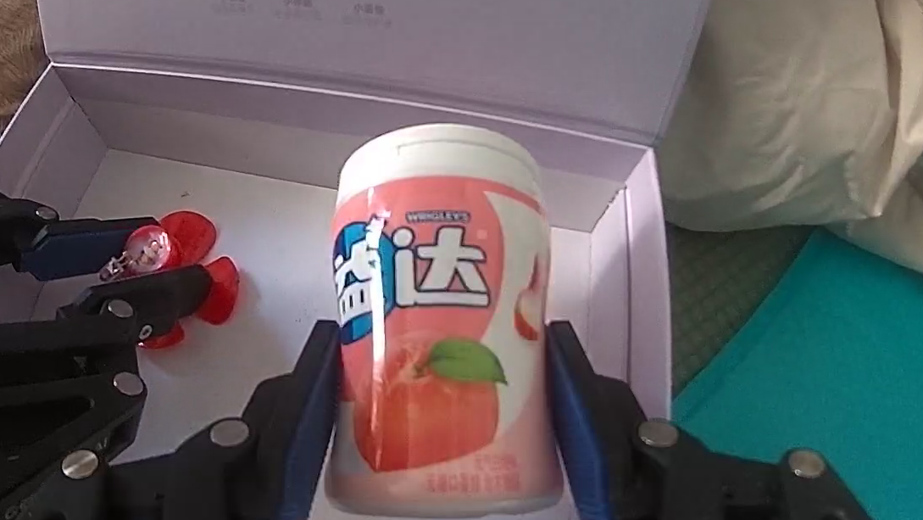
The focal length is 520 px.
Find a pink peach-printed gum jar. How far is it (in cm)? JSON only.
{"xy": [442, 329], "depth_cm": 9.3}
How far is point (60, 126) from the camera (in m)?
0.16
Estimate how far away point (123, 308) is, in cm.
11.5
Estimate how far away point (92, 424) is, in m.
0.08
